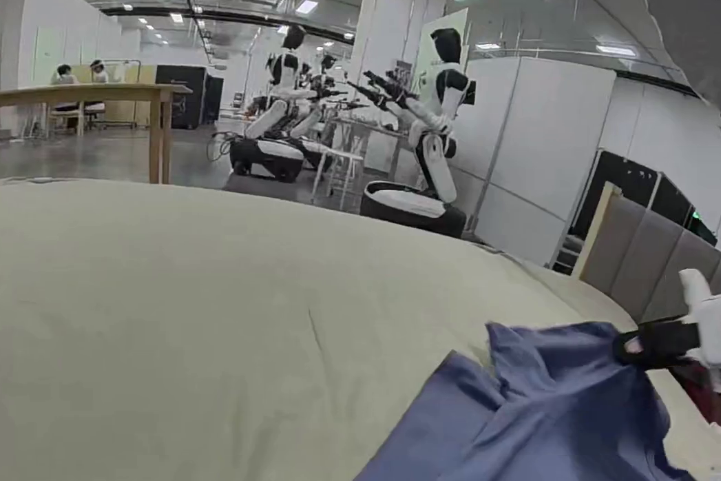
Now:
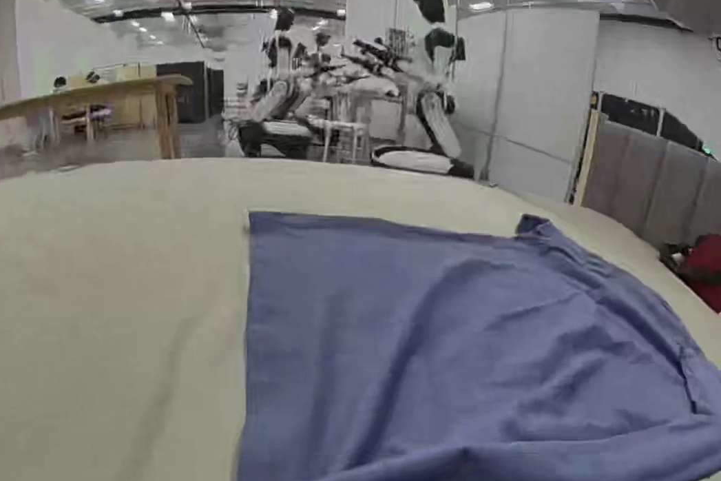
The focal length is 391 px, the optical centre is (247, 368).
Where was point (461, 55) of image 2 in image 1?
[470, 99]
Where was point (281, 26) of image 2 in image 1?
[289, 44]
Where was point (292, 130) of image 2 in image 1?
[285, 152]
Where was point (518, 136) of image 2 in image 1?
[512, 186]
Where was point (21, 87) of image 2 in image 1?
[19, 70]
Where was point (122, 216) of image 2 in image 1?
[91, 271]
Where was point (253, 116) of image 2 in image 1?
[247, 131]
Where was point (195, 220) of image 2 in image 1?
[179, 295]
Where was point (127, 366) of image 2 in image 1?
out of view
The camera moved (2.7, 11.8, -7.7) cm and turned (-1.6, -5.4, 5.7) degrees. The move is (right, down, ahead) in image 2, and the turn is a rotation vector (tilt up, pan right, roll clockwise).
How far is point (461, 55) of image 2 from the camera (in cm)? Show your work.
In image 1: (470, 99)
Lens distortion: too large to triangulate
Depth ≈ 170.6 cm
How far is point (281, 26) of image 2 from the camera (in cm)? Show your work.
In image 1: (289, 44)
Lens distortion: too large to triangulate
Depth ≈ 270.0 cm
